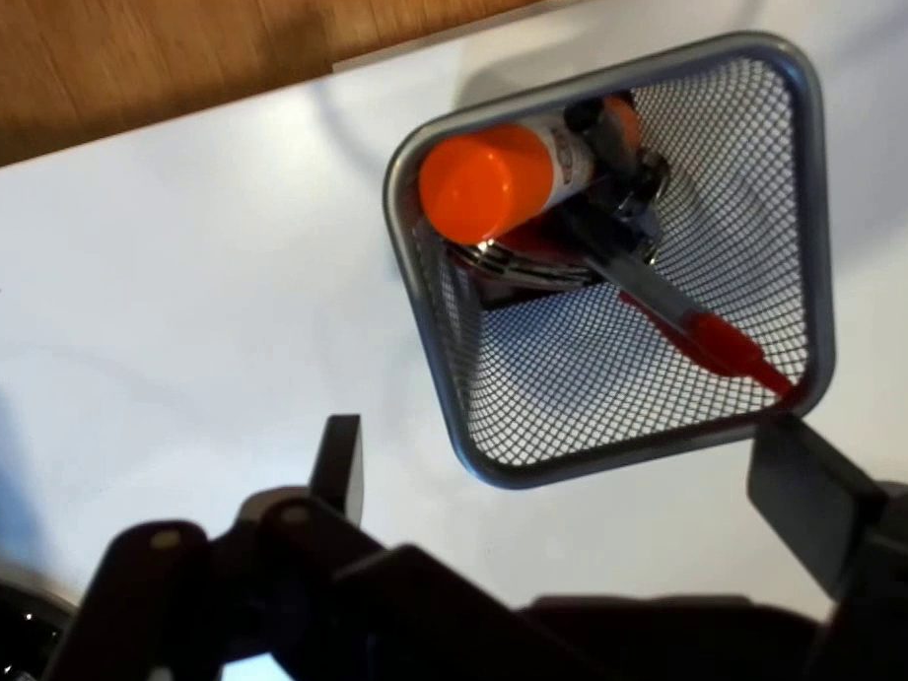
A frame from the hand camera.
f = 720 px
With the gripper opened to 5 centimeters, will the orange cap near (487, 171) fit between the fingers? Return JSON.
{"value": true}
